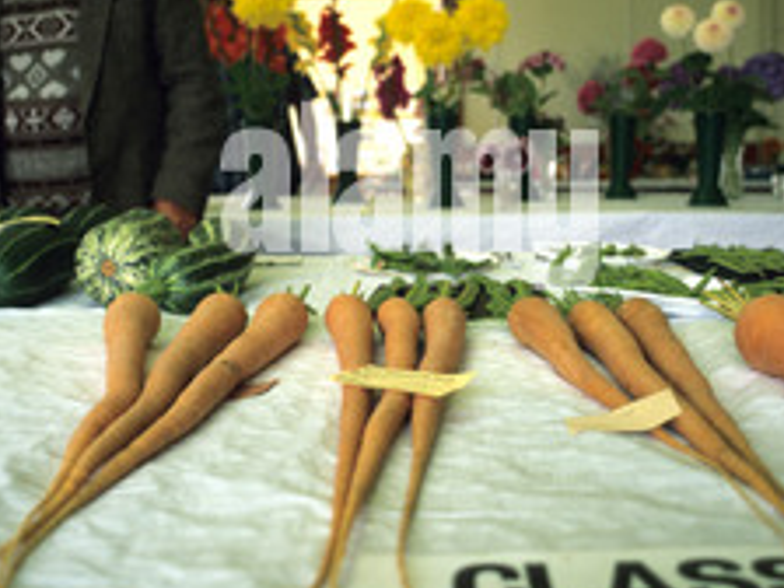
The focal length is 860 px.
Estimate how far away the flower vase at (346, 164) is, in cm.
287.5
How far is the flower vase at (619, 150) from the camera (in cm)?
312.4
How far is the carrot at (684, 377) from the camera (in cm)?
78.1
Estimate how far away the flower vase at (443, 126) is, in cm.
280.7
